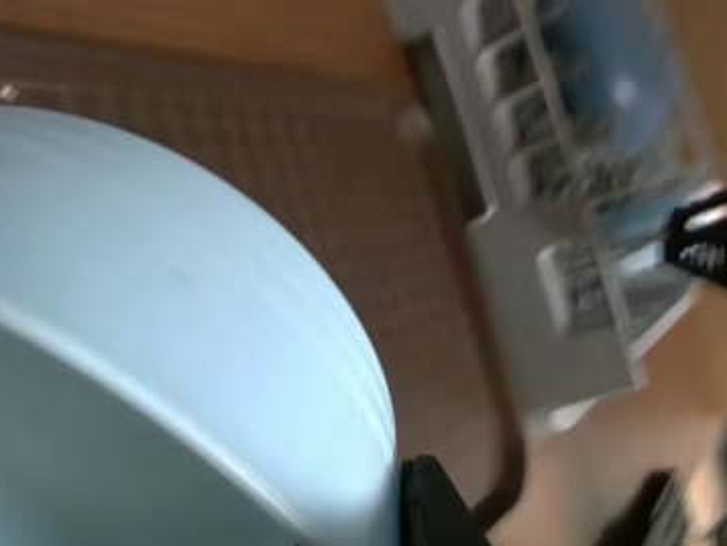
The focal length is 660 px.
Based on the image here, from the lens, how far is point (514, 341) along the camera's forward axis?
48.7 cm

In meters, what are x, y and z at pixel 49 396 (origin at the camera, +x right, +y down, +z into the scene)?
(-0.056, 0.022, 0.121)

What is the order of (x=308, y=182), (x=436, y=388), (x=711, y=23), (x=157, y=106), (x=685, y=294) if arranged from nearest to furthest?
(x=157, y=106) → (x=308, y=182) → (x=436, y=388) → (x=685, y=294) → (x=711, y=23)

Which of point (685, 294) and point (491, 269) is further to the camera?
point (685, 294)

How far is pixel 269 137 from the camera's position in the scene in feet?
1.232

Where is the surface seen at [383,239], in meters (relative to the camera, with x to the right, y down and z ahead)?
(0.014, -0.022, 0.432)

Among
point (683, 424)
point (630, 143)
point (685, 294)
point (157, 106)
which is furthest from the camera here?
point (683, 424)

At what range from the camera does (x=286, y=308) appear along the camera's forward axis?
76 mm

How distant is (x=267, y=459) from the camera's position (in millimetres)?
63

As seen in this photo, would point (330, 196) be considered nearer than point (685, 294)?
Yes

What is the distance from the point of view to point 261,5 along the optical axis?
40.0 cm

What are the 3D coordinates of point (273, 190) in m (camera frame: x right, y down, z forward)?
(-0.049, -0.046, 0.366)

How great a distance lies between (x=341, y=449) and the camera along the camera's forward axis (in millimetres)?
72

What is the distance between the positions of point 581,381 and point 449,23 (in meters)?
0.276

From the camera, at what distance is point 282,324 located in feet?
0.243

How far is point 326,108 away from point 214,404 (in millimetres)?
377

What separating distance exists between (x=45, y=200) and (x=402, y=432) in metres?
0.353

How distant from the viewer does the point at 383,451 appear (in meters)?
0.082

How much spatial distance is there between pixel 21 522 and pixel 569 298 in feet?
1.305

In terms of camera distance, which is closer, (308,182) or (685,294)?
(308,182)

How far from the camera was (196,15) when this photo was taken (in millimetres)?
357

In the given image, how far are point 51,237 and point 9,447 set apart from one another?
7.7 cm

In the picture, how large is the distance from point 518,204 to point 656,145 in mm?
271
